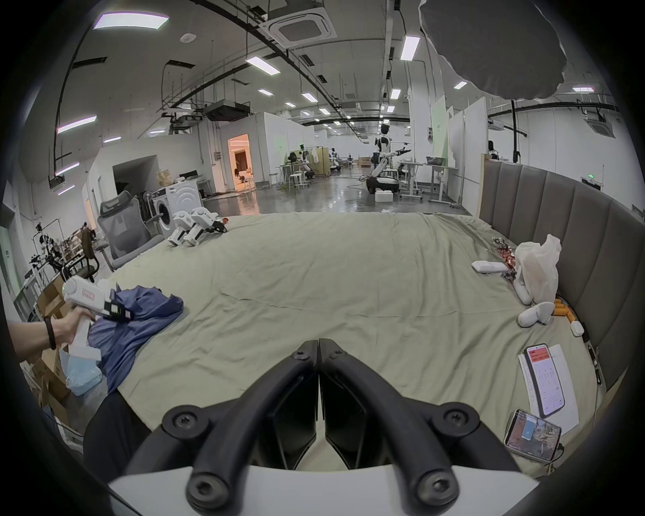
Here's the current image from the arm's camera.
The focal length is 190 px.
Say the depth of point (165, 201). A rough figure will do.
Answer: 2.0 metres.
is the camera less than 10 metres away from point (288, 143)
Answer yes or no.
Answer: Yes.
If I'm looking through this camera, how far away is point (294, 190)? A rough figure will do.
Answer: 5.5 metres.
